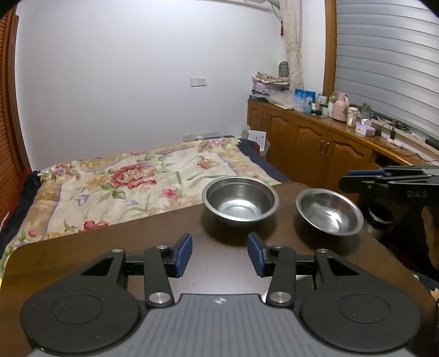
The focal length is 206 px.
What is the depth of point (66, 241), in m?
0.280
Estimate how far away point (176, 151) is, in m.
1.325
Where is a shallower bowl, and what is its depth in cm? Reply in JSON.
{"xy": [329, 212], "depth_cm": 37.6}
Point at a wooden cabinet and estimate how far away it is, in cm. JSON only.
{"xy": [315, 143], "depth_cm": 143.7}
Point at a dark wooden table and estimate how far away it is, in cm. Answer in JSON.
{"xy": [115, 244], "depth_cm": 29.3}
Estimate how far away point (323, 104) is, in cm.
159.5
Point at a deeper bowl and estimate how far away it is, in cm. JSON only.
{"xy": [240, 199], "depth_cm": 39.7}
